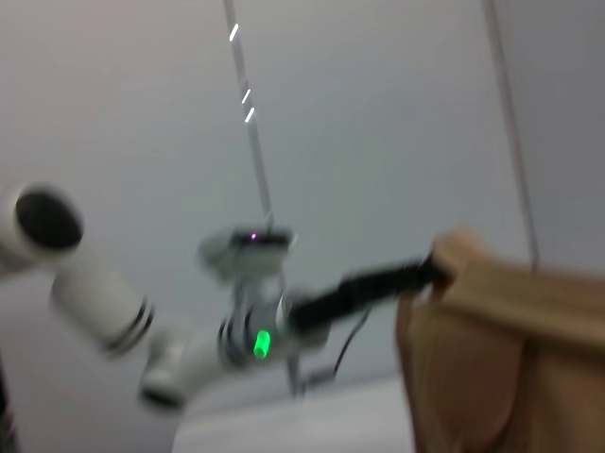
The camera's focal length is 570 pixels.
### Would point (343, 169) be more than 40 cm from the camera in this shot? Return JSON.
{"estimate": true}

